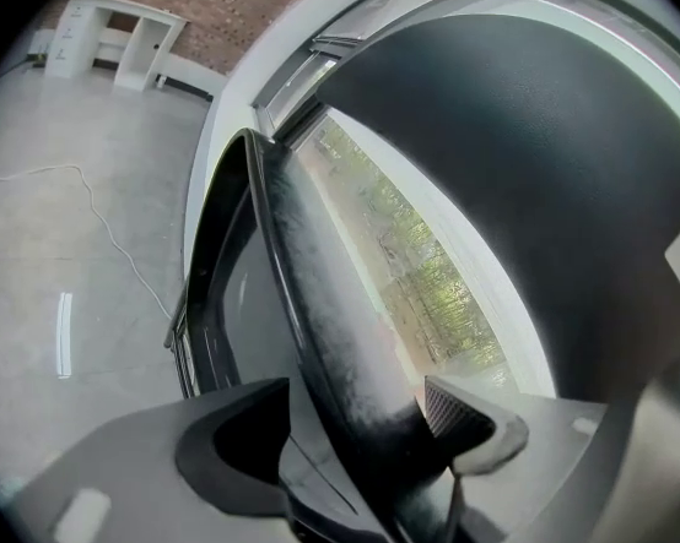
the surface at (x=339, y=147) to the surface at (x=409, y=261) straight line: 52.2 cm
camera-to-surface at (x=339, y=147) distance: 64.9 cm
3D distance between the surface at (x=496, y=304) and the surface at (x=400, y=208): 33.7 cm
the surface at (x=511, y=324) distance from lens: 28.4 cm
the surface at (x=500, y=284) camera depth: 30.7 cm
